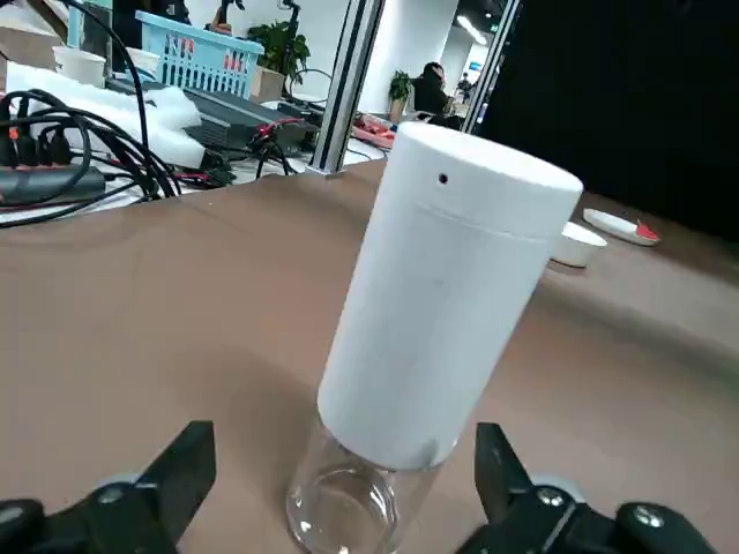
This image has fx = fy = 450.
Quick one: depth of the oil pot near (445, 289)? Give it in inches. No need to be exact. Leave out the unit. 5
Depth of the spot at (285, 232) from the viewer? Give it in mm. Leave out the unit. 507
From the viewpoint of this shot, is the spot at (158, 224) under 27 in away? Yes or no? Yes.
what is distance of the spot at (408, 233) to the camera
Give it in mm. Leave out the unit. 131
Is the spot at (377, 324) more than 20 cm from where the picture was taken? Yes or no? No.
